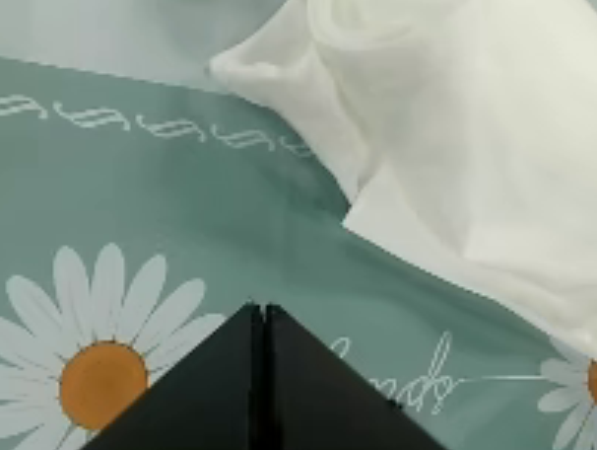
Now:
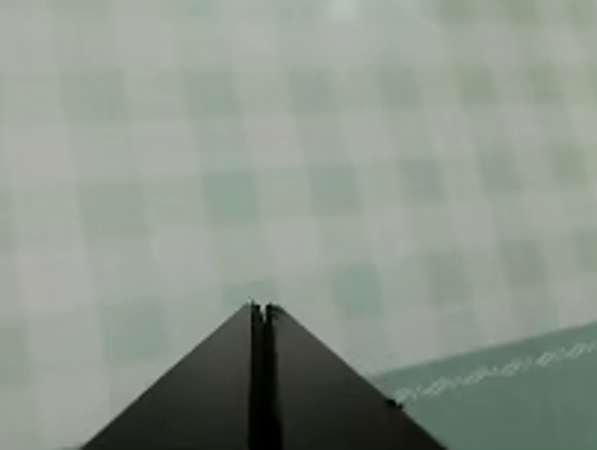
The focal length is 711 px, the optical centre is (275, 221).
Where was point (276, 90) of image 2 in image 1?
out of view
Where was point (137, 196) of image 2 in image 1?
out of view
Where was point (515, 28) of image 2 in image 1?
out of view
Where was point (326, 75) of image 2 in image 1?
out of view
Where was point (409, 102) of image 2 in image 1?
out of view
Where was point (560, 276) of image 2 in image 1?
out of view
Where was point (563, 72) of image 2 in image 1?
out of view
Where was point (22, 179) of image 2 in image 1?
out of view
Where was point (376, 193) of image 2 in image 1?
out of view
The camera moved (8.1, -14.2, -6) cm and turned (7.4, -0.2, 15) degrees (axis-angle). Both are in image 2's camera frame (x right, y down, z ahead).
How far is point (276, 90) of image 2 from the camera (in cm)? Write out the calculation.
Same point in image 1: out of view, so can't triangulate
Estimated depth: about 49.9 cm
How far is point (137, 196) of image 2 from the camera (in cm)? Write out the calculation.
Same point in image 1: out of view, so can't triangulate
Estimated depth: about 43.8 cm
